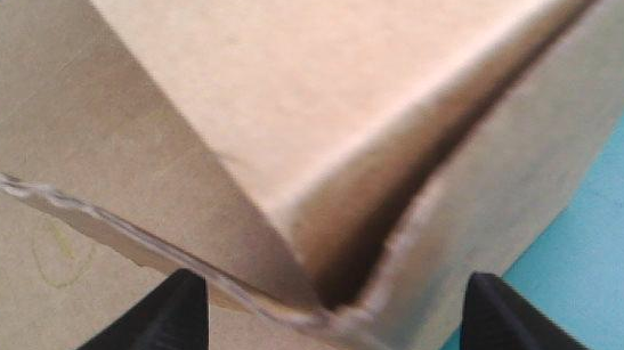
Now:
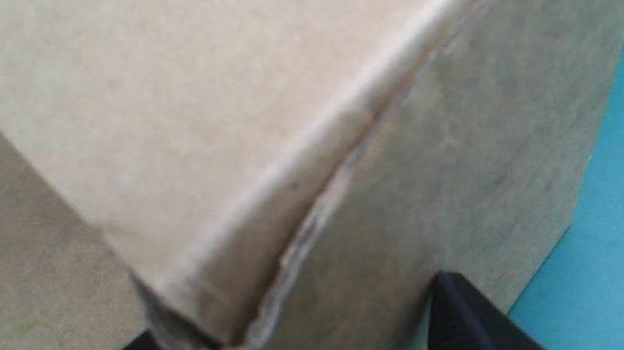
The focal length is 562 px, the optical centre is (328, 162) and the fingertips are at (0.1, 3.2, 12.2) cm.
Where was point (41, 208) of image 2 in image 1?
[87, 96]
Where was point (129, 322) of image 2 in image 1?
[158, 213]
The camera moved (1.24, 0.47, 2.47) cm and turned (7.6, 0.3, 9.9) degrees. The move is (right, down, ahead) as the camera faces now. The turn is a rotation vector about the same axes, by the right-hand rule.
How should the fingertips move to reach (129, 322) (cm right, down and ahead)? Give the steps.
Same point in image 1: (158, 213)
Lens distortion: small
Corrected for the turn = (158, 213) rotated by (-7.6, -0.3, -9.9) degrees = (169, 319)
Shift in x = 169 - 129 = 40 px
Pixels from centre = 169 - 328 = -159 px
Depth = (focal length × move right - pixels from centre × move ahead) / shift = (562 × 1.24 - (-159) × 2.47) / 40 = (696.88 - (-392.73)) / 40 = 1089.61 / 40 = 27.2 cm
Right of the camera ≈ -9.5 cm
Down from the camera ≈ 7.6 cm
Offset = (right, down, depth) - fingertips = (-9.5, 7.6, 27.2) - (0.1, 3.2, 12.2) = (-9.6, 4.4, 15.0) cm
Would closing now pinch that exact spot? no
